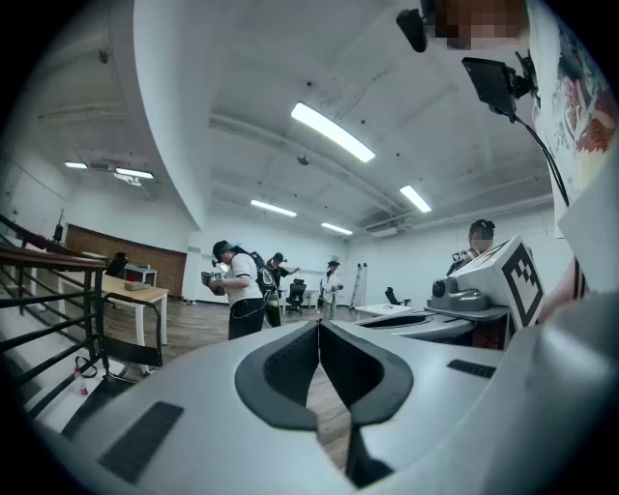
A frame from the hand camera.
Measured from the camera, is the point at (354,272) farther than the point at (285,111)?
yes
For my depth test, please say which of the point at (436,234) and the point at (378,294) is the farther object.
the point at (378,294)
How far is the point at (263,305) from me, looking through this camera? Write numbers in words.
one hundred twenty-eight centimetres
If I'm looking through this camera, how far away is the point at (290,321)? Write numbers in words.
three hundred forty-eight centimetres
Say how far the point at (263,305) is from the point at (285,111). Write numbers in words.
two hundred seventy-six centimetres
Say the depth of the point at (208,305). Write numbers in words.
three hundred forty-six centimetres
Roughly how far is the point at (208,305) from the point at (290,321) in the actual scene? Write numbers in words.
two hundred forty-two centimetres
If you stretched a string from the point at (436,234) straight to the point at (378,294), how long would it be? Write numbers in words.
two hundred seventy-one centimetres
